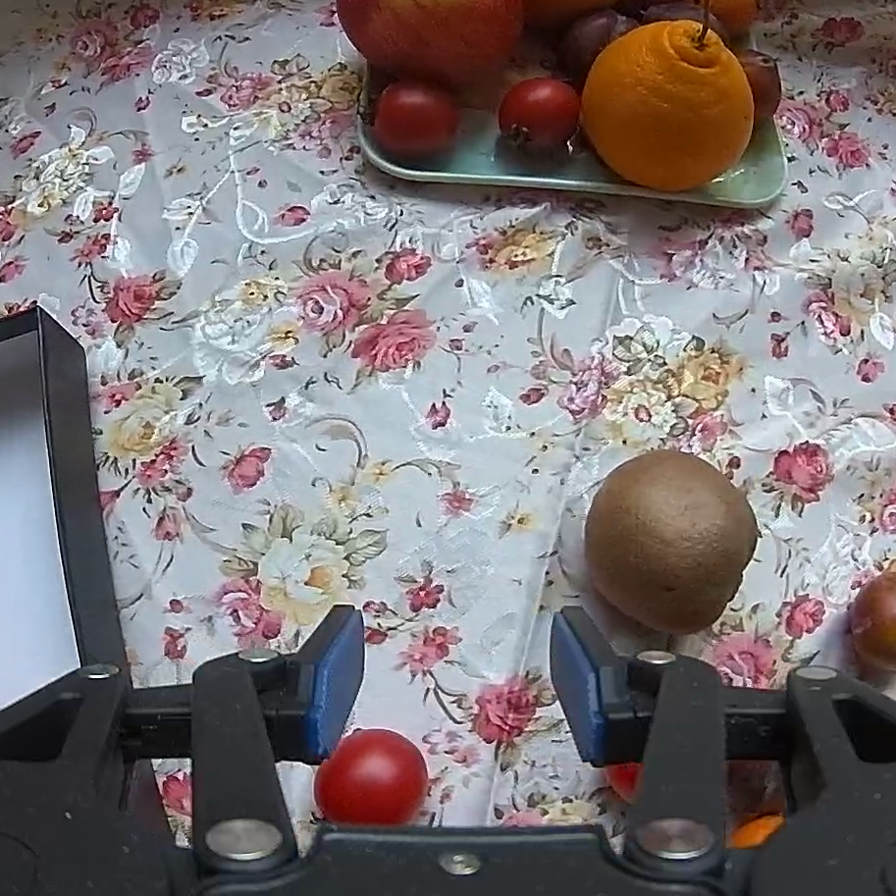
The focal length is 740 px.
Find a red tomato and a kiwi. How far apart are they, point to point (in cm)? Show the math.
Red tomato: at (376, 775), depth ~ 19.7 cm
Kiwi: at (670, 532), depth ~ 20.5 cm
Difference in the image plane ~ 11.0 cm
Depth difference = 20.5 - 19.7 = 0.8 cm
Total distance = sqrt(difference in the image plane**2 + depth difference**2) = sqrt(11.0**2 + 0.8**2) = 11.0 cm
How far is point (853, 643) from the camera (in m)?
0.230
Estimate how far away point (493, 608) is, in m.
0.236
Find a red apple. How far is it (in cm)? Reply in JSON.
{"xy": [431, 5], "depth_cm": 23.5}
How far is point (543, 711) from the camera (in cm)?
22.7
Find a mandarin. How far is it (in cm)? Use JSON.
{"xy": [664, 98], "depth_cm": 23.4}
